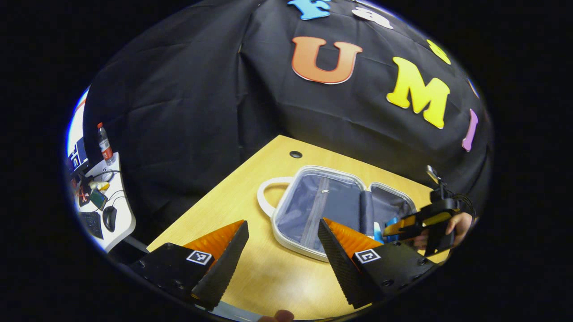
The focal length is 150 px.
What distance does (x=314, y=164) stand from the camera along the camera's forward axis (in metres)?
0.519

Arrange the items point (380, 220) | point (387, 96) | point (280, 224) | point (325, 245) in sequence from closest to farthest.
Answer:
point (325, 245)
point (280, 224)
point (380, 220)
point (387, 96)

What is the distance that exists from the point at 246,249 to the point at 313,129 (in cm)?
57.1

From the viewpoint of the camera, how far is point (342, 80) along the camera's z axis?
0.453m

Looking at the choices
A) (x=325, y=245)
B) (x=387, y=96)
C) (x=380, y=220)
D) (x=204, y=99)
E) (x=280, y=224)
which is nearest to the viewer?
(x=325, y=245)

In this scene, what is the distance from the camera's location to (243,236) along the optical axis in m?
0.118

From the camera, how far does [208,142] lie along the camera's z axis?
0.633 m

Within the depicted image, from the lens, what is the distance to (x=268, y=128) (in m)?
0.698

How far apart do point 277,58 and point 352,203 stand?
2.293 ft

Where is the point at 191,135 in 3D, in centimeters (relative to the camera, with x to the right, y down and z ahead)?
(-45.1, -14.9, 56.4)

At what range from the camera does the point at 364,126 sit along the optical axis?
51.6 centimetres

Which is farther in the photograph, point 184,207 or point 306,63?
point 184,207

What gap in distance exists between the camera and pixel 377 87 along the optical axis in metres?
0.411

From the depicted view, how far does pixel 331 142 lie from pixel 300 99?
10.40 inches

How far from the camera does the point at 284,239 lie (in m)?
0.209

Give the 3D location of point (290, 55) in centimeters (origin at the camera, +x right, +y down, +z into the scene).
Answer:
(2.1, -54.7, 46.1)

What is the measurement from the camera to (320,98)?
0.527 metres

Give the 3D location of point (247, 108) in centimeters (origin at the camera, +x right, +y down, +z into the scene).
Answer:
(-19.0, -30.6, 64.8)

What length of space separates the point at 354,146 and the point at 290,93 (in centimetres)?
39.3

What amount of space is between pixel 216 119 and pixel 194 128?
0.380 ft

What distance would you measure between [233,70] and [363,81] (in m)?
0.576

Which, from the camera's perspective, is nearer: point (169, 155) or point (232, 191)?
point (232, 191)

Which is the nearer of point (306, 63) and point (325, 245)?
point (325, 245)
